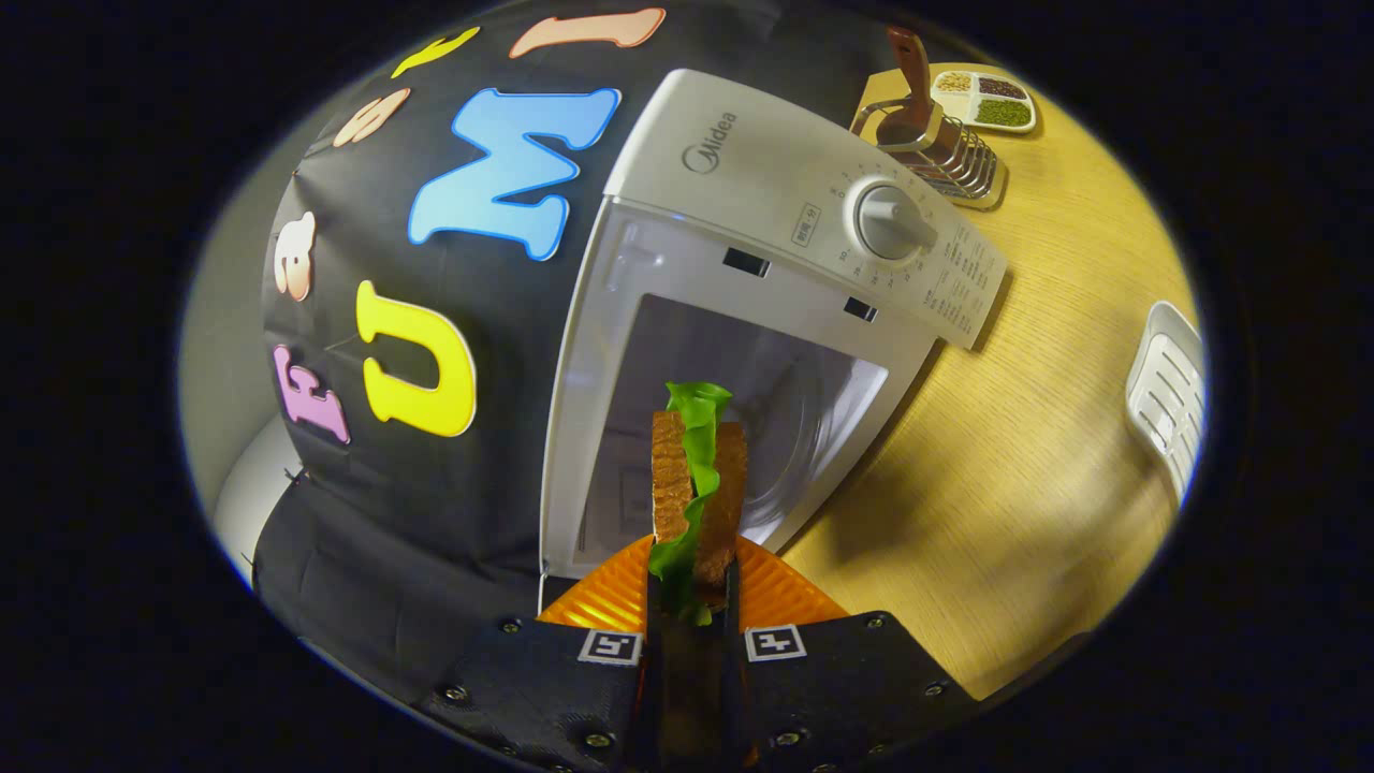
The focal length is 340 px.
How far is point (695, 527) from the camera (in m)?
0.11
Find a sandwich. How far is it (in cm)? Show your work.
Pixel: (699, 463)
Edges: (653, 502), (742, 504)
Apparent span = sqrt((742 - 653)^2 + (504 - 502)^2) = 89 px
Physical span: about 3.2 cm
Distance = focal length * physical span / apparent span = 340 * 3.2 / 89 = 12.2 cm
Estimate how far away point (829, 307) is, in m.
0.16
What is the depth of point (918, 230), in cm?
11.5
